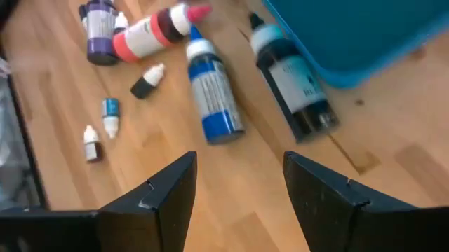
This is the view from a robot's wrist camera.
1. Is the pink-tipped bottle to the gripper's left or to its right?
left
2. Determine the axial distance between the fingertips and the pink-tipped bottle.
0.155 metres
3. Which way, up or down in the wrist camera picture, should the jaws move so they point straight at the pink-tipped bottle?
up
